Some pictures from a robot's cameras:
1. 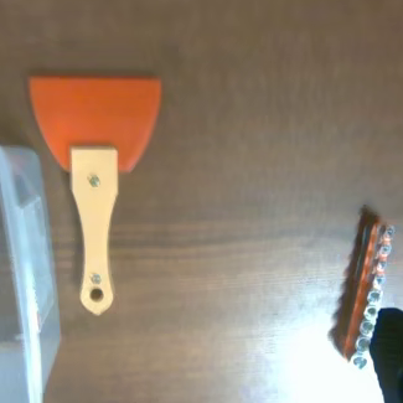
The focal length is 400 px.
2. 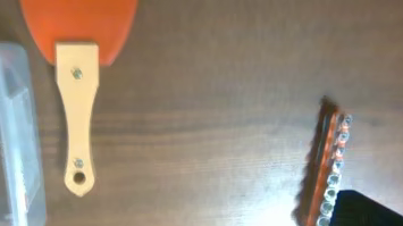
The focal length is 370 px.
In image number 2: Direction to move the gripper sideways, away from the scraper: right.
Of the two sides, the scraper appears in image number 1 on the left.
